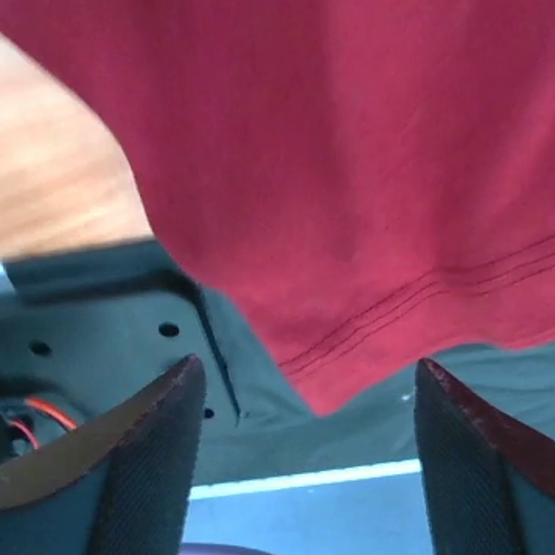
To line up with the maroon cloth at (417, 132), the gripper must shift right.
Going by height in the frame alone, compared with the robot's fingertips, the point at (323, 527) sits lower.
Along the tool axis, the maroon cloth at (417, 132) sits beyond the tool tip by 47 mm.
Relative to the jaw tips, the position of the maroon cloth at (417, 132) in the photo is higher.
